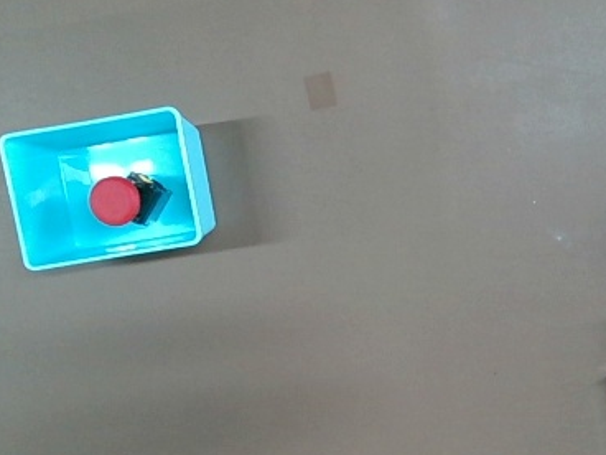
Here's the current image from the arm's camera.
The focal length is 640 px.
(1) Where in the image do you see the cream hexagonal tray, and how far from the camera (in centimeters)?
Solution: There isn't a cream hexagonal tray in this view.
(2) Give the pixel coordinates of a cyan tray.
Solution: <33, 205>
(3) Quick one: depth of pixel <575, 88>? Roughly is fine.
Solution: 53 cm.
